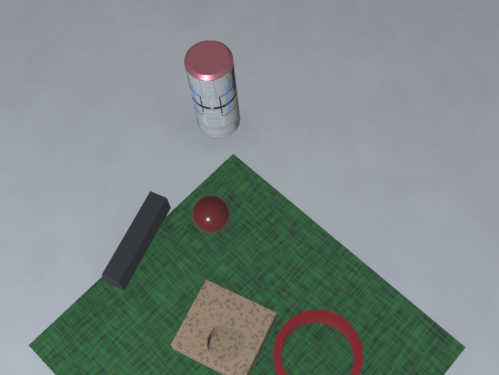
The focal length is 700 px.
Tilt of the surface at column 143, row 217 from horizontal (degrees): 0 degrees
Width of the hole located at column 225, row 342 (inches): 1.5 in
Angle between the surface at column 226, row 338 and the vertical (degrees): 90 degrees
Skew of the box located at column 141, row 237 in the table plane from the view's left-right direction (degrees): 65 degrees
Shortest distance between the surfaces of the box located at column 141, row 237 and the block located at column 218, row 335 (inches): 3.2 in
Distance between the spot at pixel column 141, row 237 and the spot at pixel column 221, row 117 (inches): 6.5 in
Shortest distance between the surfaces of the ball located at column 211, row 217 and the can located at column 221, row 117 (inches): 3.4 in
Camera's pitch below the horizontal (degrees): 65 degrees
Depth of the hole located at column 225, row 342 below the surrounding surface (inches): 0.8 in
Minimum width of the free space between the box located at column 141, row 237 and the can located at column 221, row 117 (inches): 4.0 in
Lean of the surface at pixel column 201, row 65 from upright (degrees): 90 degrees
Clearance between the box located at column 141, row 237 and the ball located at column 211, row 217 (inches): 1.2 in
